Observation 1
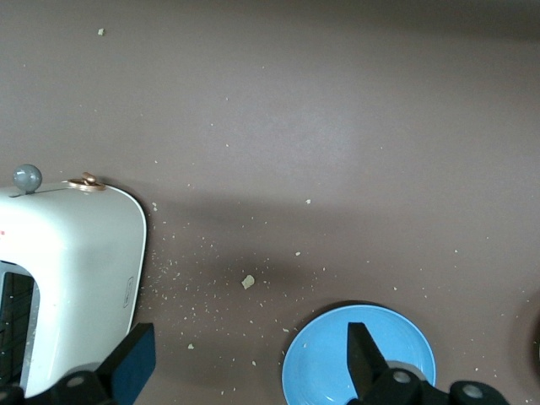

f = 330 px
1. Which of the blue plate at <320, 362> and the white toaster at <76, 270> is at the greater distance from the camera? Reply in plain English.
It would be the blue plate.
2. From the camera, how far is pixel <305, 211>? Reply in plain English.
16.5 inches from the camera.
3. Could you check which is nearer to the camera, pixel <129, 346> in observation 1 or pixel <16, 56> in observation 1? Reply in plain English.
That's pixel <129, 346> in observation 1.
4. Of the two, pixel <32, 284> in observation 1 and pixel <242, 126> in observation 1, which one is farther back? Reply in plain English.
That would be pixel <242, 126> in observation 1.
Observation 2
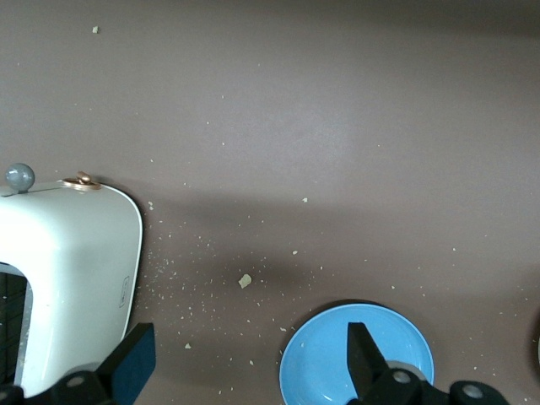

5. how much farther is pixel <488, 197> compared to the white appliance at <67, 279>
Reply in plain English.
Around 5.3 inches, I think.
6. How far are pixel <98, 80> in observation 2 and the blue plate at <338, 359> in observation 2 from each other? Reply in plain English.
Around 18.6 inches.
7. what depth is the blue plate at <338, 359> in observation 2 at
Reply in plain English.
17.1 inches, roughly.
